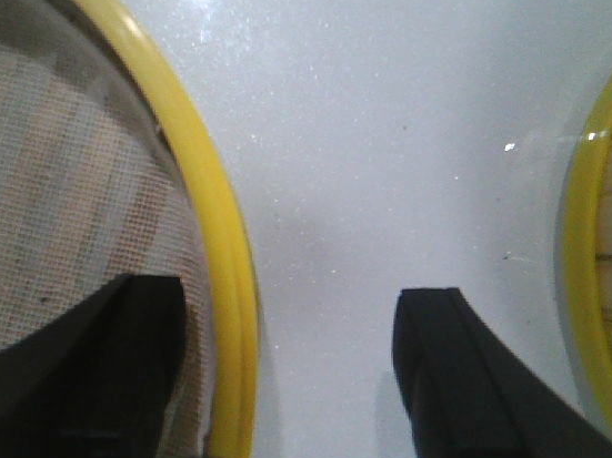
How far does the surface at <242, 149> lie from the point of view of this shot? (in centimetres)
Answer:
17
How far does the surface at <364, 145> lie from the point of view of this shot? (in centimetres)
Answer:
17
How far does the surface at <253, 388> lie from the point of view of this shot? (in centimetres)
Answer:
11
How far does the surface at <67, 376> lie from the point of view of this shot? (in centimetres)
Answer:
8
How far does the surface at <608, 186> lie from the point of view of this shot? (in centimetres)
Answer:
16
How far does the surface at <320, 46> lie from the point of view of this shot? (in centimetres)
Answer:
17
